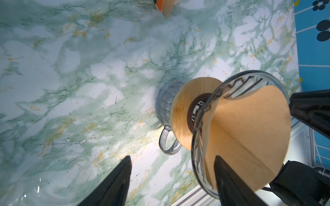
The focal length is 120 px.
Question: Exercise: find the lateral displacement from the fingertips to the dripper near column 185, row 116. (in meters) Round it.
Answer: It's 0.02 meters to the right.

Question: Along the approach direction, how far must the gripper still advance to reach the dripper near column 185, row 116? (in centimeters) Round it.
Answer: Something like 6 centimeters.

